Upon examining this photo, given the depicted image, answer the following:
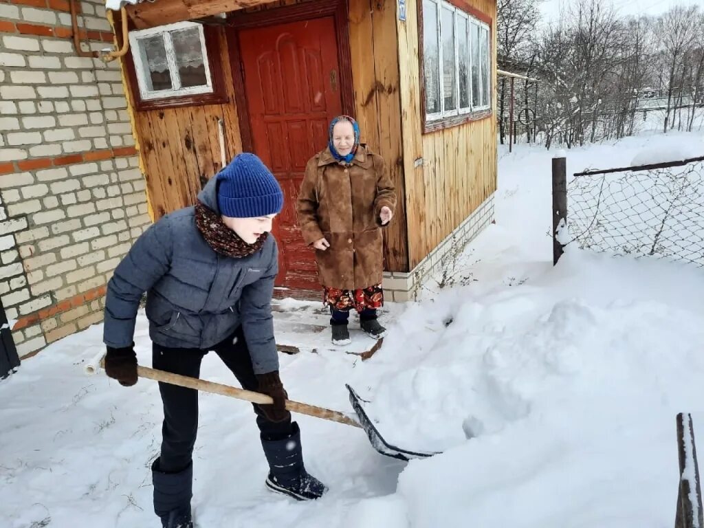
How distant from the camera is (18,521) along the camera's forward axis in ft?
7.85

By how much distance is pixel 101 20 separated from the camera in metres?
4.75

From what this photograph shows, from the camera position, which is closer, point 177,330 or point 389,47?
point 177,330

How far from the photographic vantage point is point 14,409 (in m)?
3.41

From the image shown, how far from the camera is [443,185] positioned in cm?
542

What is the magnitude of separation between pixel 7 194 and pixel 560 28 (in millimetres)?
23103

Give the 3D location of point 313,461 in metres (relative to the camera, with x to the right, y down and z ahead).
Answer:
(-0.22, 1.11, 2.63)

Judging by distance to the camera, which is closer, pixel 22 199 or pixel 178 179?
pixel 22 199

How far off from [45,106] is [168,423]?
373cm

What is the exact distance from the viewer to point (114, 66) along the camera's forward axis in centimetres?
490

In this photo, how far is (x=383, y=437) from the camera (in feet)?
8.00

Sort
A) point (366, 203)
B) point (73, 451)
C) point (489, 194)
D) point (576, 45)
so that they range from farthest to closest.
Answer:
point (576, 45) > point (489, 194) > point (366, 203) > point (73, 451)

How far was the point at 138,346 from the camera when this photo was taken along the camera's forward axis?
163 inches

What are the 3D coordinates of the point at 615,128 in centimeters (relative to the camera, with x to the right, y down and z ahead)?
(1075, -551, 1906)

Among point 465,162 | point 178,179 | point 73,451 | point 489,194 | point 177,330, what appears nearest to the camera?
point 177,330

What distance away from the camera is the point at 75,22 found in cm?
443

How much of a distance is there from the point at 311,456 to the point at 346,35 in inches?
132

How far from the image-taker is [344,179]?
11.6 feet

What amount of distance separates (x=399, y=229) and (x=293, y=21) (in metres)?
2.08

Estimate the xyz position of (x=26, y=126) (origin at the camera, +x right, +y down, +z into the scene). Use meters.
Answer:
(-2.90, -1.22, 4.17)

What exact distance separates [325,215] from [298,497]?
202 cm

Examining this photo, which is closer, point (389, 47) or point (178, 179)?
point (389, 47)

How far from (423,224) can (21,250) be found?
370 centimetres
